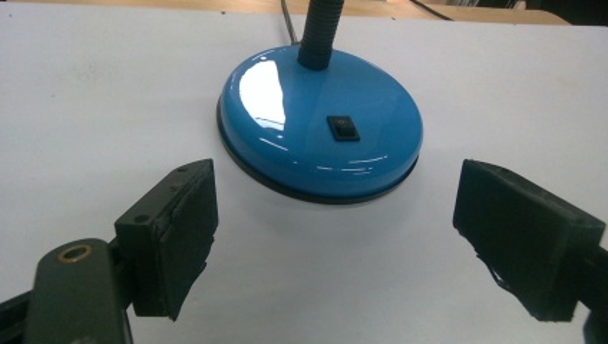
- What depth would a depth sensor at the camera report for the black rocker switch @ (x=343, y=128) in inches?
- About 7.3 inches.
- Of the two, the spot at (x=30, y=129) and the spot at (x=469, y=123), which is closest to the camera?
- The spot at (x=30, y=129).
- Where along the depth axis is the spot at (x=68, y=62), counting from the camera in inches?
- About 8.8 inches.
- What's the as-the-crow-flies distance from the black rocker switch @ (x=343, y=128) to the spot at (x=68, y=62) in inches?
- About 8.1 inches.
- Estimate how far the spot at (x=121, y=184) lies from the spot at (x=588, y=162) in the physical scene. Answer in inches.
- About 13.4 inches.
